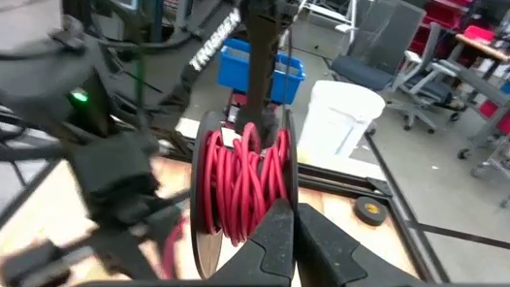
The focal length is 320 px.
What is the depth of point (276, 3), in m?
0.432
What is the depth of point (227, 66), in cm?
201.8
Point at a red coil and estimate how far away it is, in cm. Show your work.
Position in the image: (248, 188)
Edges: (203, 182), (285, 186)
Size in the image = √((285 − 203)² + (186 − 182)²) = 82 px
True size ≈ 2.9 cm
Distance = focal length × true size ÷ size in the image = 320 × 2.9 ÷ 82 = 11.3 cm
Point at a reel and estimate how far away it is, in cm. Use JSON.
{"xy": [209, 231], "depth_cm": 11.7}
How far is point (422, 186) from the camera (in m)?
2.522
